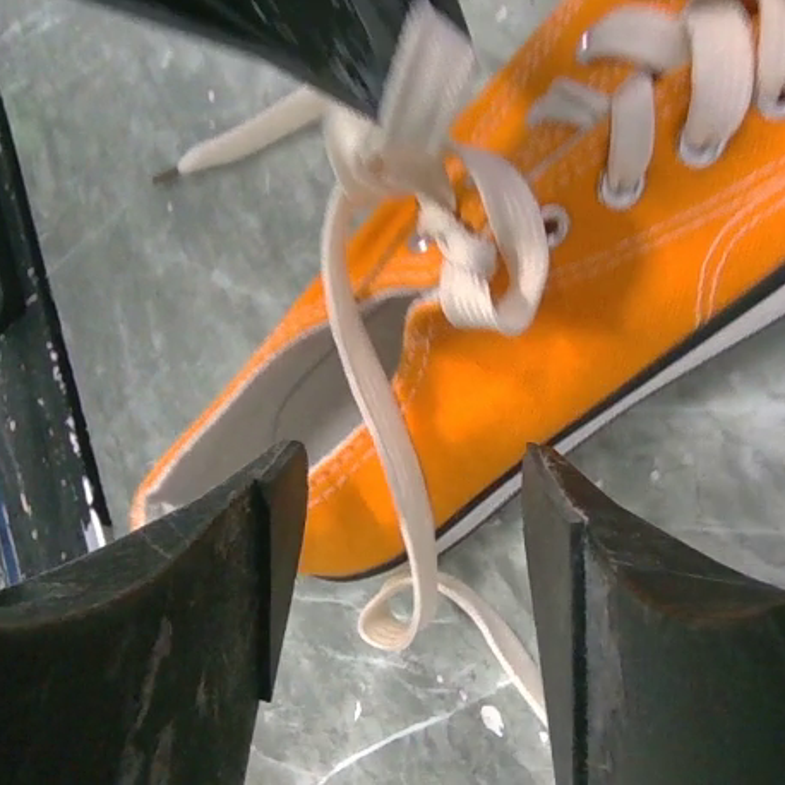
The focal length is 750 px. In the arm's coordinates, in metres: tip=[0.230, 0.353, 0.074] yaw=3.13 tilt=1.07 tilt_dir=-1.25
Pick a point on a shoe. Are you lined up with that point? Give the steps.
Shoe: pixel (739, 108)
Spot straight below the gripper: (461, 462)
Offset right in the image ≈ 0.062 m
Offset up in the image ≈ 0.065 m
Image right, in the arm's axes = (cos(yaw), sin(yaw)) = (cos(3.13), sin(3.13)) = (-1.000, 0.012)
Image up, in the arm's axes = (-sin(yaw), cos(yaw)) = (-0.012, -1.000)
Move = offset right × image right + offset up × image up = 0.062 × (-1.000, 0.012) + 0.065 × (-0.012, -1.000) = (-0.063, -0.064) m
Goal = tip + move = (0.230, 0.353) + (-0.063, -0.064) = (0.167, 0.289) m
Length of the move = √((-0.063)² + (-0.064)²) = 0.090 m
Lined up (within 0.02 m)? 0.090 ≥ 0.02, so no
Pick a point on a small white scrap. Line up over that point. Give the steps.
Small white scrap: pixel (491, 715)
Spot straight below the gripper: (461, 462)
Offset right in the image ≈ -0.015 m (measured parallel to the ground, though from here the point appears right of the landing spot)
Offset up in the image ≈ -0.069 m
Image right, in the arm's axes = (cos(yaw), sin(yaw)) = (cos(3.13), sin(3.13)) = (-1.000, 0.012)
Image up, in the arm's axes = (-sin(yaw), cos(yaw)) = (-0.012, -1.000)
Move = offset right × image right + offset up × image up = -0.015 × (-1.000, 0.012) + (-0.069) × (-0.012, -1.000) = (0.016, 0.069) m
Goal = tip + move = (0.230, 0.353) + (0.016, 0.069) = (0.246, 0.422) m
Length of the move = √(0.016² + 0.069²) = 0.071 m
Lined up already (within 0.02 m)? 0.071 ≥ 0.02, so no
